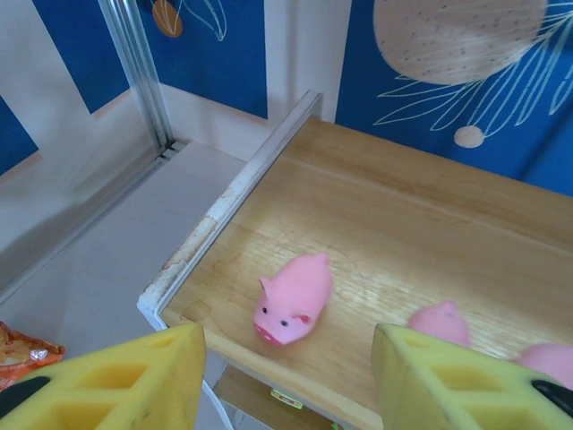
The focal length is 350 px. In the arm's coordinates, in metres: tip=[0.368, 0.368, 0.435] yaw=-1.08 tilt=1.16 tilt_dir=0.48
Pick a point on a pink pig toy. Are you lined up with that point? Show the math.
Pink pig toy: at (294, 298)
Where the gripper would land if lowered vertically: (284, 408)
Error right in the picture ≈ 0.004 m
Error up in the picture ≈ 0.042 m
Picture right, in the arm's axes = (cos(yaw), sin(yaw)) = (cos(-1.08), sin(-1.08)) = (0.471, -0.882)
Picture up, in the arm's axes = (-sin(yaw), cos(yaw)) = (0.882, 0.471)
Move = error right × picture right + error up × picture up = 0.004 × (0.471, -0.882) + 0.042 × (0.882, 0.471) = (0.039, 0.016) m
Goal = tip + move = (0.368, 0.368) + (0.039, 0.016) = (0.407, 0.384) m
Length of the move = √(0.039² + 0.016²) = 0.042 m
Lined up (within 0.02 m)? 0.042 ≥ 0.02, so no
